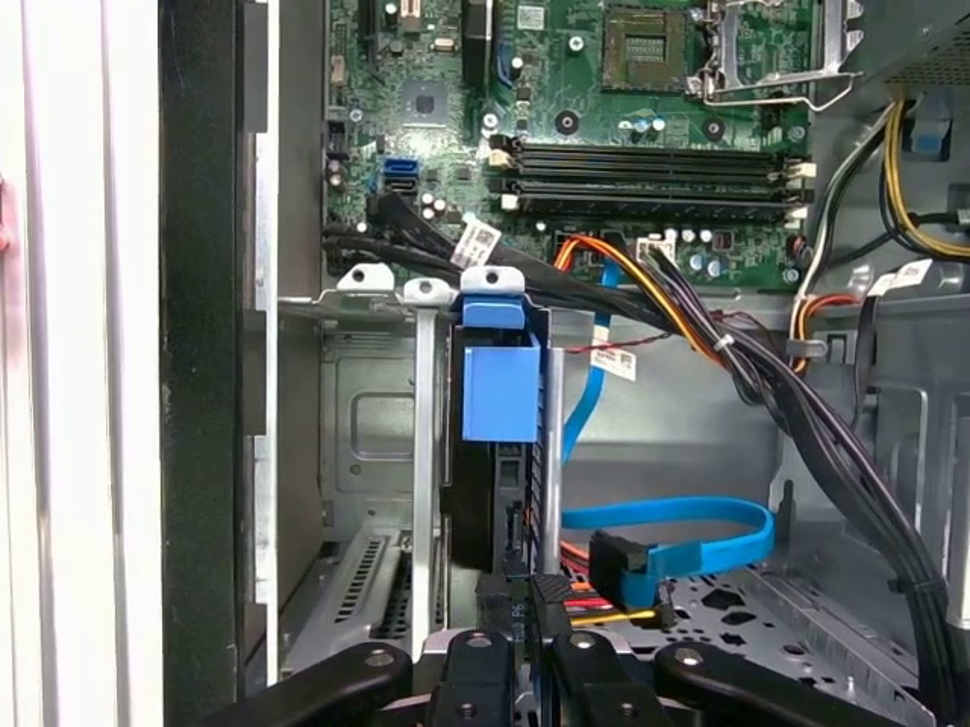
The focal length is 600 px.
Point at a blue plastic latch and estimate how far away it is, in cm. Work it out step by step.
Pixel: (500, 371)
Opposite edges: (500, 441), (502, 347)
Size in pixels = sqrt((502 - 500)**2 + (441 - 347)**2) = 94 px
True size ~ 2.6 cm
Depth = focal length * true size / size in pixels = 600 * 2.6 / 94 = 16.6 cm
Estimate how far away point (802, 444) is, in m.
0.221
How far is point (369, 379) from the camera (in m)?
0.318
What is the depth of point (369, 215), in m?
0.272
